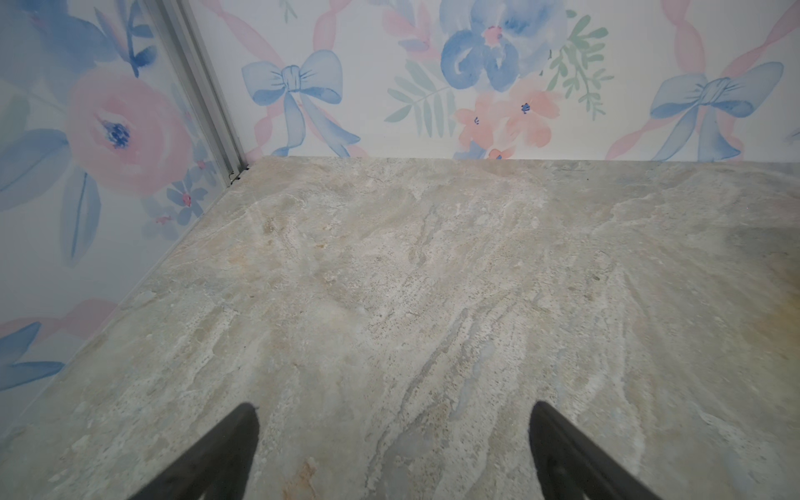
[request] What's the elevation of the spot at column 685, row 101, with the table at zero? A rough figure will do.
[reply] 6 centimeters
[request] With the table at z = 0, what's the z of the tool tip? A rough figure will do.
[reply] 9 centimeters
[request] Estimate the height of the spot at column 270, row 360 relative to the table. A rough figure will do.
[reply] 0 centimeters
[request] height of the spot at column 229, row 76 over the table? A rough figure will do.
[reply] 10 centimeters
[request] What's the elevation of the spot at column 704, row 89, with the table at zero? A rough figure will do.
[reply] 8 centimeters
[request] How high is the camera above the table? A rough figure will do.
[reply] 19 centimeters
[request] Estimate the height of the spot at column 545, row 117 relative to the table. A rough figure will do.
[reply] 5 centimeters
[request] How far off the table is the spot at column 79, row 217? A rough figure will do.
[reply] 4 centimeters
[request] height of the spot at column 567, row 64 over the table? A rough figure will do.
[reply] 11 centimeters
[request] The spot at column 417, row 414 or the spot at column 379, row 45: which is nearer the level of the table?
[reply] the spot at column 417, row 414
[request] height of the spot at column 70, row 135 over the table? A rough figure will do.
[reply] 10 centimeters
